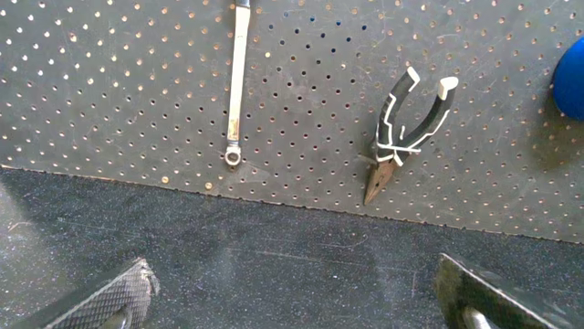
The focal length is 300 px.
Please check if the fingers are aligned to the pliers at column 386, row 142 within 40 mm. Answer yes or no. No.
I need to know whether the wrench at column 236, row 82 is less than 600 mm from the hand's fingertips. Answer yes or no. Yes.
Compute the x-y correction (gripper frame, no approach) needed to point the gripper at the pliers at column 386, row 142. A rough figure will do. 87 mm to the right, 36 mm down.
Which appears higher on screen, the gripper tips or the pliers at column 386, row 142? The pliers at column 386, row 142.
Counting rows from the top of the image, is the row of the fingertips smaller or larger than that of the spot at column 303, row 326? Smaller.
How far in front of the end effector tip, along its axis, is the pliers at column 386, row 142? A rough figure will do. 208 mm.
